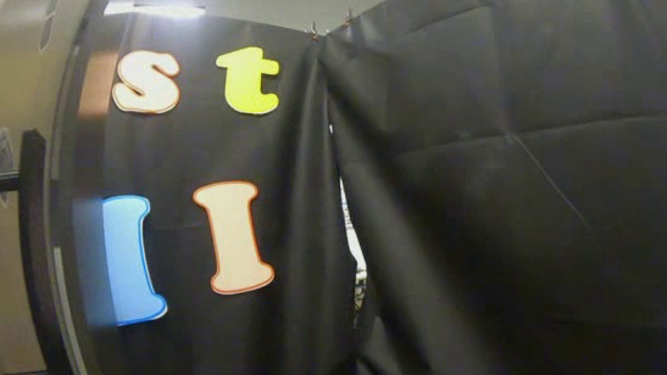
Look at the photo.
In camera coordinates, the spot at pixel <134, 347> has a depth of 27.8 inches.
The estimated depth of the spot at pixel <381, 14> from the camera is 40.0 inches.
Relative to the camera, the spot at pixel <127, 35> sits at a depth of 34.3 inches.
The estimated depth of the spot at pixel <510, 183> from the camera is 25.7 inches.
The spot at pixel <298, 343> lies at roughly 37.6 inches from the camera.
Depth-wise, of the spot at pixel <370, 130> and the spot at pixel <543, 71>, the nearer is the spot at pixel <543, 71>.
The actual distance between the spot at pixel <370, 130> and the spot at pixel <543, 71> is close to 19.4 inches.
